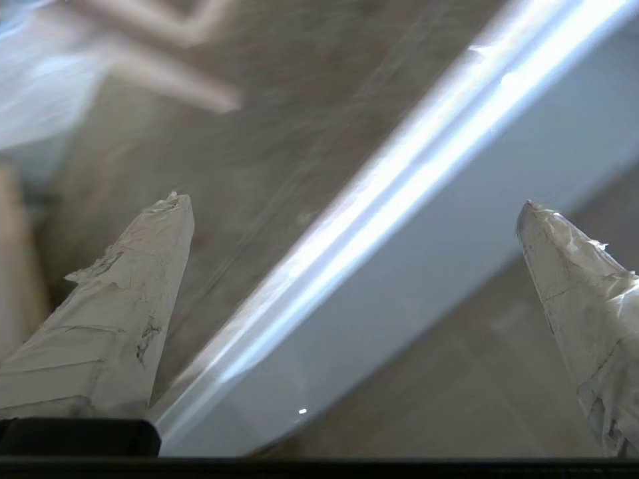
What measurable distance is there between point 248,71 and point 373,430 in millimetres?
1128

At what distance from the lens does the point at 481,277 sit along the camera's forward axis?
1.156 m

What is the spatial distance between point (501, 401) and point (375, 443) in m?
0.415

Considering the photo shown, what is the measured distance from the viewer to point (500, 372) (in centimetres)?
111.8

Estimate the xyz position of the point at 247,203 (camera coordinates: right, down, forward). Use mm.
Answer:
(-95, -48, 561)

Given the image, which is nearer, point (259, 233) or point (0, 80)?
point (259, 233)

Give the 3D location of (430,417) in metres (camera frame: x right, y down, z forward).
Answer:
(0.316, 0.510, 1.215)

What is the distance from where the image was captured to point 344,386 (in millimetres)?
1352

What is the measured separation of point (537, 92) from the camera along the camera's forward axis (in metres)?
0.455

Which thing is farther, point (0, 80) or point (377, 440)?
point (377, 440)

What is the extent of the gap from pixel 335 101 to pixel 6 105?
25.83 inches

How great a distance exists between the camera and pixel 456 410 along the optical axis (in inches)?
46.20

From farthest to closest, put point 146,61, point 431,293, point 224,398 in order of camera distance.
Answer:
point 431,293
point 224,398
point 146,61

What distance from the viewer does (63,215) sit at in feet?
2.861

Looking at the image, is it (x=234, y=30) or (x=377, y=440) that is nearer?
(x=234, y=30)

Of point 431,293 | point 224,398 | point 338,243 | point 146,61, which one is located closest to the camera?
point 146,61

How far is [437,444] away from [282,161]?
101.9cm

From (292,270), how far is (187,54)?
0.876ft

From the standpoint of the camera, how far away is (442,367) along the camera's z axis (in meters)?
1.206

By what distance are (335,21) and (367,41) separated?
5.9 centimetres

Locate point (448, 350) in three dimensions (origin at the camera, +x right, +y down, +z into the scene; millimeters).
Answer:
(364, 312, 1199)

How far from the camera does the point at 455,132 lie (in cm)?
45.2

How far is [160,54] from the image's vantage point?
40.4 cm
